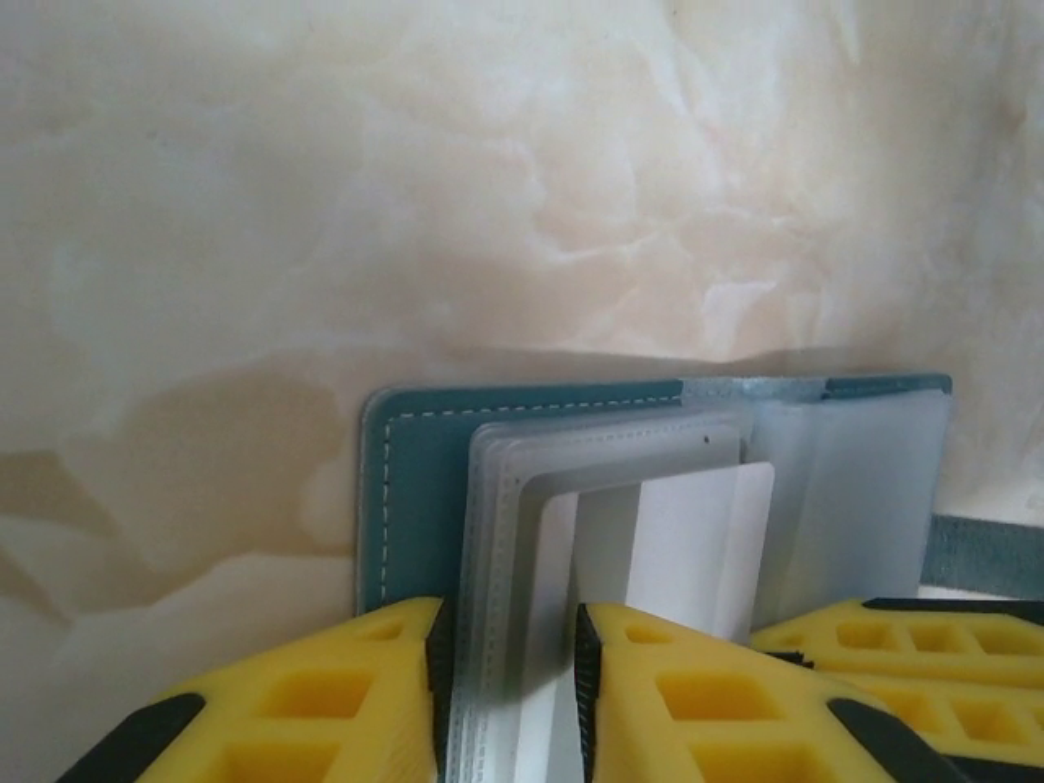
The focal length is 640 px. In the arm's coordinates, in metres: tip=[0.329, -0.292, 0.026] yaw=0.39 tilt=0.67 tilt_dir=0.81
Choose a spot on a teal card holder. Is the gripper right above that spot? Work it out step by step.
Teal card holder: pixel (416, 473)
Going straight down, the gripper lands at: (516, 631)
Offset right in the picture ~ -0.011 m
Offset up in the picture ~ 0.024 m
Picture right, in the arm's axes = (cos(yaw), sin(yaw)) = (cos(0.39), sin(0.39)) = (0.925, 0.380)
Picture up, in the arm's axes = (-sin(yaw), cos(yaw)) = (-0.380, 0.925)
Move = offset right * picture right + offset up * picture up = -0.011 * (0.925, 0.380) + 0.024 * (-0.380, 0.925) = (-0.019, 0.018) m
New position = tip + move = (0.329, -0.292) + (-0.019, 0.018) = (0.310, -0.274) m
Distance to move = sqrt((-0.019)**2 + 0.018**2) = 0.026 m
Lined up (within 0.02 m)? 0.026 >= 0.02, so no
